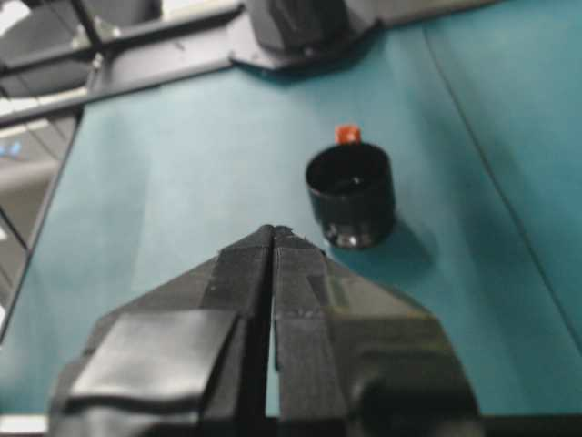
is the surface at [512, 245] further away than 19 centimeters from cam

yes

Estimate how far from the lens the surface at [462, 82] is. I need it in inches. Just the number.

24.5

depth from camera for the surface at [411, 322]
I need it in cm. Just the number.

6.7

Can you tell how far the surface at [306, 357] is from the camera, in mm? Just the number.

64

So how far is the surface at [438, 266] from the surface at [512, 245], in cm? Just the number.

6.1

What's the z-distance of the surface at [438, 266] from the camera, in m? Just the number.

0.456

